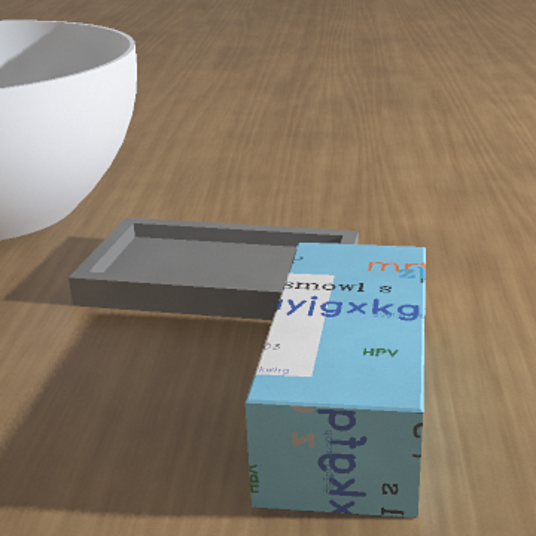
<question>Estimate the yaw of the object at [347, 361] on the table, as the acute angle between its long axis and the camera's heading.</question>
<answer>11 deg</answer>
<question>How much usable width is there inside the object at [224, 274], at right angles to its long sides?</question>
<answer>6 centimetres</answer>
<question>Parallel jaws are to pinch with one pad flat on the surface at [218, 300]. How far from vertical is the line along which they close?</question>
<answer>90 deg</answer>
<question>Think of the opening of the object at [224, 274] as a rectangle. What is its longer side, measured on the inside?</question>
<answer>11 centimetres</answer>
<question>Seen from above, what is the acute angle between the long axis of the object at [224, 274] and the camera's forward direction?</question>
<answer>76 deg</answer>
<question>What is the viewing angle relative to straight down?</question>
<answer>63 deg</answer>
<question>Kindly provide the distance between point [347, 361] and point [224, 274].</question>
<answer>15 centimetres</answer>
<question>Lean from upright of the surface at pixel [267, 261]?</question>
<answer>90 deg</answer>
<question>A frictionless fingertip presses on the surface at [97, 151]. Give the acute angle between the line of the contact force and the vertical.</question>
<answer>66 deg</answer>
